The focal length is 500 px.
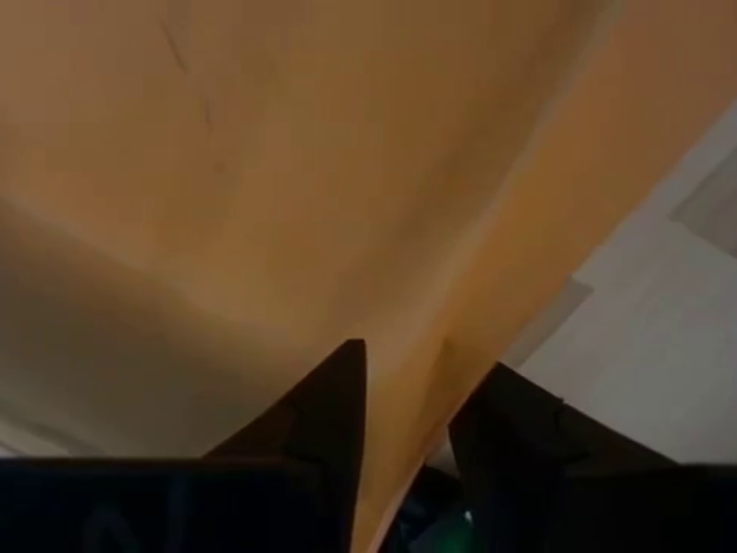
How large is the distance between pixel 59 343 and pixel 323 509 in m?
0.165

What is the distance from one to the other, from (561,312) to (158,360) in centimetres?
14.1

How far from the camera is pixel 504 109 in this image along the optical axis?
0.131 metres

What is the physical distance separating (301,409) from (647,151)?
111 millimetres

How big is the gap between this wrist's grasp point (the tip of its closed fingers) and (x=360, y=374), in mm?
24

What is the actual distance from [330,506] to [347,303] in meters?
0.110

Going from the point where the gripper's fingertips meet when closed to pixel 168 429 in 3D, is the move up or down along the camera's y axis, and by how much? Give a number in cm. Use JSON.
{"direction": "down", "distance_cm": 3.7}

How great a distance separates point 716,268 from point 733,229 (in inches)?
0.47

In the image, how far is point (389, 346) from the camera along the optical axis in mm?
171

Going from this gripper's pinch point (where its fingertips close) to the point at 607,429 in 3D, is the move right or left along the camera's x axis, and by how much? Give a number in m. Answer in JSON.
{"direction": "right", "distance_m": 0.022}

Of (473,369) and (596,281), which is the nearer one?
(473,369)

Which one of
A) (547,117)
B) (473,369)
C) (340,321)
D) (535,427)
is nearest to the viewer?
(535,427)

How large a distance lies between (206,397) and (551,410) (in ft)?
0.470

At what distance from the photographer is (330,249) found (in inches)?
6.33

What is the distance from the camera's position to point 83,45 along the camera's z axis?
5.60 inches

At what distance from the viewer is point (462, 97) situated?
0.429 ft

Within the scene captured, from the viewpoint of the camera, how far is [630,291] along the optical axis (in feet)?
0.484

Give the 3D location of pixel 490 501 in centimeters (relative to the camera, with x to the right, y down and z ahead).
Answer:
(1.9, 3.6, 7.8)

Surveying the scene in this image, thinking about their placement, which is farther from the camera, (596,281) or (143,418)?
(143,418)

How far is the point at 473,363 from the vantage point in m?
0.091

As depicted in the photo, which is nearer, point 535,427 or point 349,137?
point 535,427

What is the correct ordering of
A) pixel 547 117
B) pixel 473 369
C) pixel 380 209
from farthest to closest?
1. pixel 380 209
2. pixel 547 117
3. pixel 473 369

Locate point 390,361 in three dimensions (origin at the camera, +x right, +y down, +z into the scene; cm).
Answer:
(0.8, 2.9, 17.1)

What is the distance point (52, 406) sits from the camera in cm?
18.4

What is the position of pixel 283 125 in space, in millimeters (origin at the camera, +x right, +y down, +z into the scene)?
(-24, -43, 143)

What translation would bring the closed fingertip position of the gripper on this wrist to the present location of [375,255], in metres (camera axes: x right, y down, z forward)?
(-0.008, -0.027, 0.050)

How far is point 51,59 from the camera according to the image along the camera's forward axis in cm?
14.6
